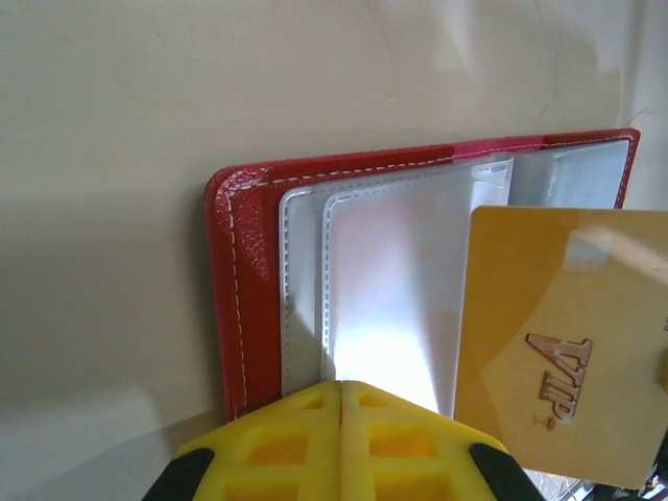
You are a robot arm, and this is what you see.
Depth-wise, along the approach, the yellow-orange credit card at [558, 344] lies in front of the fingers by 14 mm.
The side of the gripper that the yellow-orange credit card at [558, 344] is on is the right.
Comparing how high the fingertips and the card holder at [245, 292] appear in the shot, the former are lower.
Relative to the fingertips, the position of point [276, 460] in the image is lower.
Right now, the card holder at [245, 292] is 39 mm from the gripper tips.
